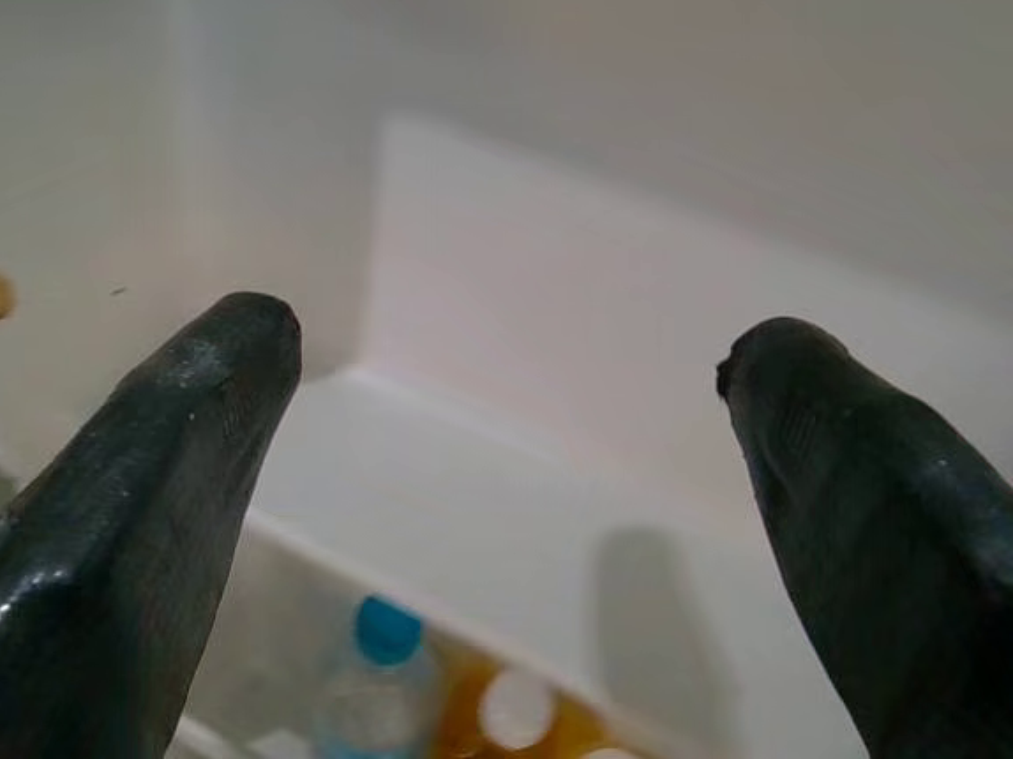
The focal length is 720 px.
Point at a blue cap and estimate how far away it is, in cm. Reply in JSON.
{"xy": [387, 632], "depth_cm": 33.5}
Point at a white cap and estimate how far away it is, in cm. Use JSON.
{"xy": [516, 708], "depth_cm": 29.3}
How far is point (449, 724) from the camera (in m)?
0.33
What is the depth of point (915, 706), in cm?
6.5
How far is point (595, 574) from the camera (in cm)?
19.5
